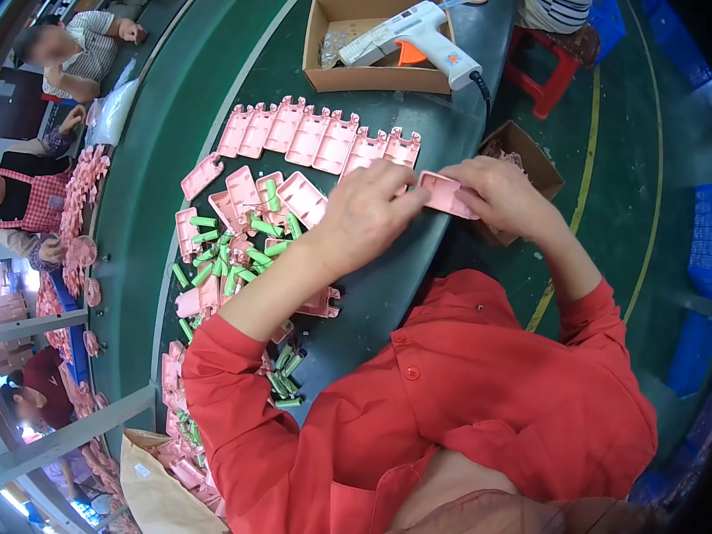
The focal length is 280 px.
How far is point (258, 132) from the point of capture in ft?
1.265

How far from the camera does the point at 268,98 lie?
37.9cm

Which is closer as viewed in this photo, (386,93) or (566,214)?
(386,93)

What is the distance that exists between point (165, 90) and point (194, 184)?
34.2 centimetres

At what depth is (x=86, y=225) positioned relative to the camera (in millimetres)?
579

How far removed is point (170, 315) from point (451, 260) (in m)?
0.562

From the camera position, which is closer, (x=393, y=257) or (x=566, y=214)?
(x=393, y=257)

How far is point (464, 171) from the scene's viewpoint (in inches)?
11.09

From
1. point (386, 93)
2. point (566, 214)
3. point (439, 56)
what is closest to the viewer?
point (439, 56)

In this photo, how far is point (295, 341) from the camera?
0.406m

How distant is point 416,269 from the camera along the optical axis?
370 millimetres

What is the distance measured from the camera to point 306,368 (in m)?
0.413

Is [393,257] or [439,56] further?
[393,257]

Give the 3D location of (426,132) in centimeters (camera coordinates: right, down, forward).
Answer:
(10.3, -19.0, 35.0)

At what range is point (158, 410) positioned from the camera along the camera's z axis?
515mm

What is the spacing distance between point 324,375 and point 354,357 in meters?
0.060

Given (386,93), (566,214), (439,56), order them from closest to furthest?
(439,56)
(386,93)
(566,214)

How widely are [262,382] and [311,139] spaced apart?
1.091 ft

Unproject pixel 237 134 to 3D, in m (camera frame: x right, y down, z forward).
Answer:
(-0.195, -0.222, 0.390)

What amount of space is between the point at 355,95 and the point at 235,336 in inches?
14.54

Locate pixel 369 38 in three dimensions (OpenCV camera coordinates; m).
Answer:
(0.027, -0.325, 0.291)

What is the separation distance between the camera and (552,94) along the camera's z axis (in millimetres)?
862

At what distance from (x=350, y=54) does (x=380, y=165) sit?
216 mm
